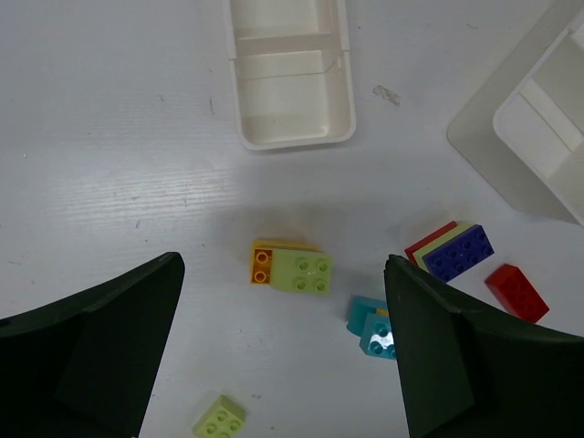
[INFO] longest extent of the lime green lego at <298, 271>: 4.8 cm
[INFO] the lime green lego at <298, 271> span across: 3.3 cm
[INFO] depth at the narrow white container at <288, 45>: 32.6 cm
